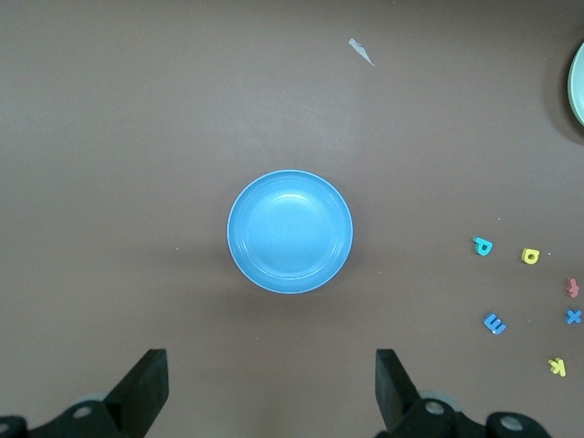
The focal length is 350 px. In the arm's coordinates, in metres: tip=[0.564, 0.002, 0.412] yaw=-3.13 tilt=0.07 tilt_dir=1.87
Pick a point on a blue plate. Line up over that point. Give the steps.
Blue plate: pixel (288, 224)
Where the gripper would land: (283, 222)
Gap right in the image ≈ 0.009 m
Gap up in the image ≈ -0.003 m
Image right, in the arm's axes = (cos(yaw), sin(yaw)) = (cos(-3.13), sin(-3.13)) = (-1.000, -0.012)
Image up, in the arm's axes = (-sin(yaw), cos(yaw)) = (0.012, -1.000)
Move = gap right · image right + gap up · image up = 0.009 · (-1.000, -0.012) + (-0.003) · (0.012, -1.000) = (-0.009, 0.003) m
Target = tip + move = (0.564, 0.002) + (-0.009, 0.003) = (0.555, 0.005) m
Distance to move = √((-0.009)² + 0.003²) = 0.009 m
Lined up before the move (within 0.02 m)? 0.009 < 0.02, so yes
